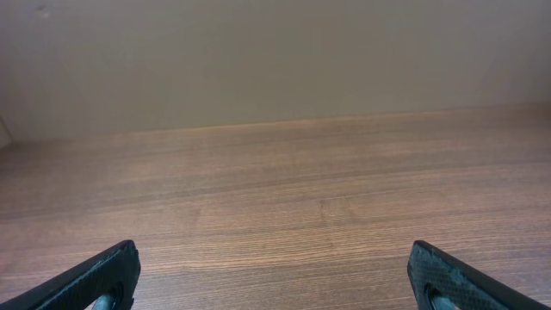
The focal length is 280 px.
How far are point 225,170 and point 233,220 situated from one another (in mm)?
121

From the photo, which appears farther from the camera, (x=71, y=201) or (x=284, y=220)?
(x=71, y=201)

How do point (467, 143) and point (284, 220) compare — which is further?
point (467, 143)

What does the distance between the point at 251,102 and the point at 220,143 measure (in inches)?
4.54

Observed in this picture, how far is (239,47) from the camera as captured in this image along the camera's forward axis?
1.739 ft

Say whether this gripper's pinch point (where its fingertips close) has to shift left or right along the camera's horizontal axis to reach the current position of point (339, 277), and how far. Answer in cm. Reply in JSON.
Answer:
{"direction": "right", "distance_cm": 6.5}

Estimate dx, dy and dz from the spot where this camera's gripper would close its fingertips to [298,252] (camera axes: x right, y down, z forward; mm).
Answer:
(25, 73, 212)

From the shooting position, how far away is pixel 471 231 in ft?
1.049

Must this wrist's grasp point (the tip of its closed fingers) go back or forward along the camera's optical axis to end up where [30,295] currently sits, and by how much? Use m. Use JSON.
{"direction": "back", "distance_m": 0.035}

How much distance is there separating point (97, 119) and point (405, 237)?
2.000 feet

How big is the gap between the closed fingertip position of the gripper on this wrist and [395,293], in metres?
0.222

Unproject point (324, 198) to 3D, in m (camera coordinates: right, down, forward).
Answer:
(0.066, 0.059, 0.385)

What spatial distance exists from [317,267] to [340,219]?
79mm

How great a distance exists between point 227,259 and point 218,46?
1.288ft

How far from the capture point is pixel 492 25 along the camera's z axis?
1.772ft

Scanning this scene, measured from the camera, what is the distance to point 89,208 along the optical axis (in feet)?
1.286

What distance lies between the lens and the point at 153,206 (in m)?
0.390

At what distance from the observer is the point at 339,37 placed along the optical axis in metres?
0.533

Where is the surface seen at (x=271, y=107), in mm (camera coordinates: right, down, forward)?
(-10, -104, 601)

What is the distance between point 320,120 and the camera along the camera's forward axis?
60.8cm

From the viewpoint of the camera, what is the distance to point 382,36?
53.8 cm

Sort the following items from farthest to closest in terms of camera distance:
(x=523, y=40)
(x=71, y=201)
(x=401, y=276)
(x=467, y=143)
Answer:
(x=523, y=40) > (x=467, y=143) > (x=71, y=201) > (x=401, y=276)

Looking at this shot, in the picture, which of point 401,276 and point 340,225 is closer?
point 401,276

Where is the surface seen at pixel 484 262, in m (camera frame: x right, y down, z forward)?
(0.214, 0.109, 0.284)

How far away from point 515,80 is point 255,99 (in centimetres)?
57.2

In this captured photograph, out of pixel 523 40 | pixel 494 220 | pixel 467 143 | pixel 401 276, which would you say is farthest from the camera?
pixel 523 40

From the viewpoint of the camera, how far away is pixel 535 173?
16.12 inches
